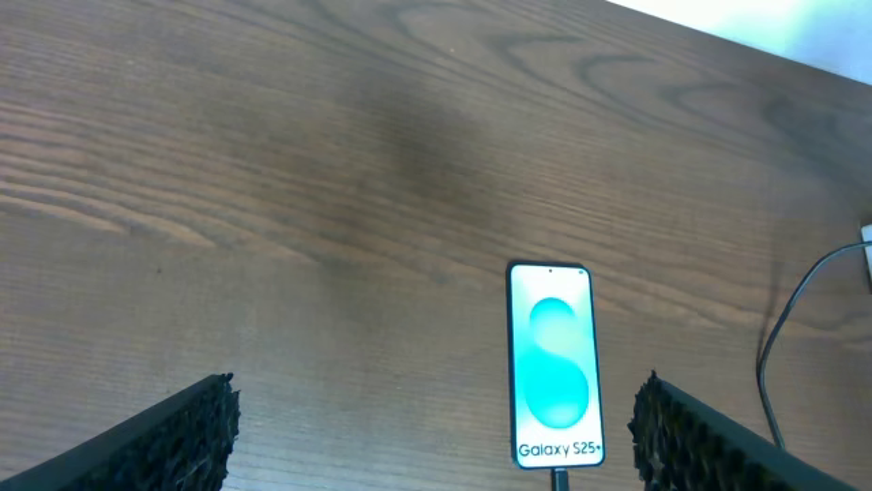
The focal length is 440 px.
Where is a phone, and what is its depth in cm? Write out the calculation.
Location: (555, 401)
Edge pixels: (548, 263), (559, 466)
Size in the image = sqrt((559 - 548)^2 + (466 - 263)^2) = 203 px
Real size: about 15.8 cm
Distance from the camera = focal length * real size / size in the image = 440 * 15.8 / 203 = 34.2 cm
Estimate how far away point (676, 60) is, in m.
0.500
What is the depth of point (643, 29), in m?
0.500
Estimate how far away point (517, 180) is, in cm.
40.2
